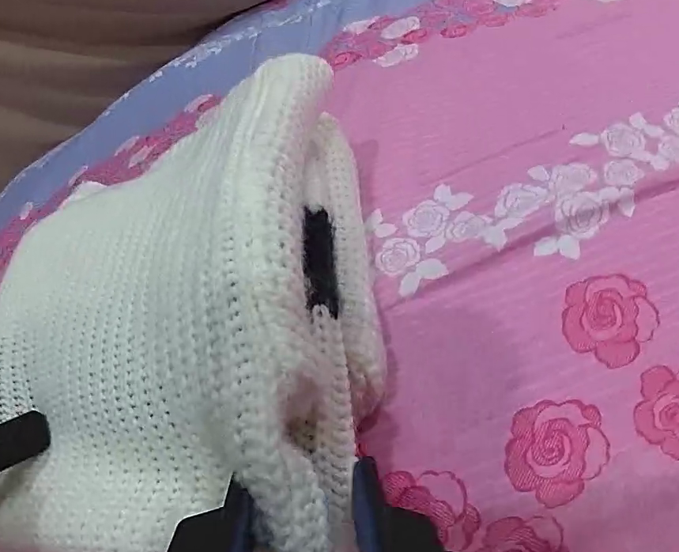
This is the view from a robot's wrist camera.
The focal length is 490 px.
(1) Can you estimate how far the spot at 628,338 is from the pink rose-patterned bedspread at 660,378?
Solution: approx. 0.7 in
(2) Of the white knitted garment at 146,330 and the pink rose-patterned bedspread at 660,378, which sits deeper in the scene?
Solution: the white knitted garment
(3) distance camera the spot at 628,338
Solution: approx. 5.7 in
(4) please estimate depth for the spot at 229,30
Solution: approx. 24.6 in
